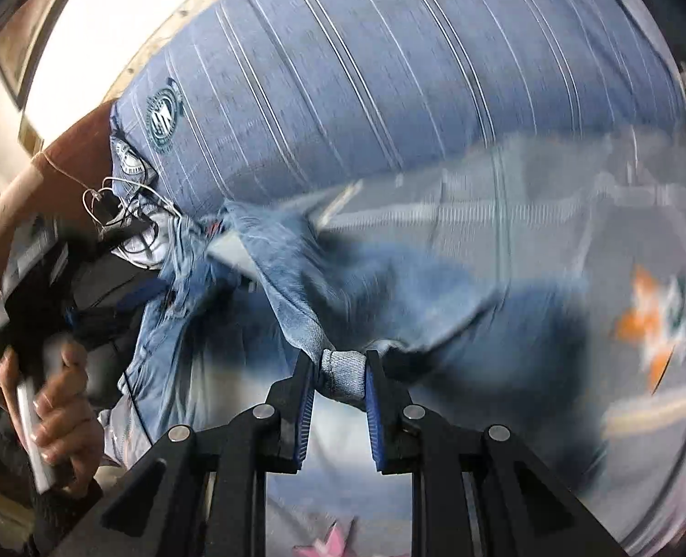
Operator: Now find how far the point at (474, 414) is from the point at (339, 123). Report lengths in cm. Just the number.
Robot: 38.3
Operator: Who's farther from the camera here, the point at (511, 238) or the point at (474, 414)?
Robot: point at (511, 238)
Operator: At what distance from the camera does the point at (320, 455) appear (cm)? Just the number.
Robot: 19.0
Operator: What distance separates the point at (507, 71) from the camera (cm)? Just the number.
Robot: 24.8
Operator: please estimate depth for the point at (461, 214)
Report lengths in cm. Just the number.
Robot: 26.9
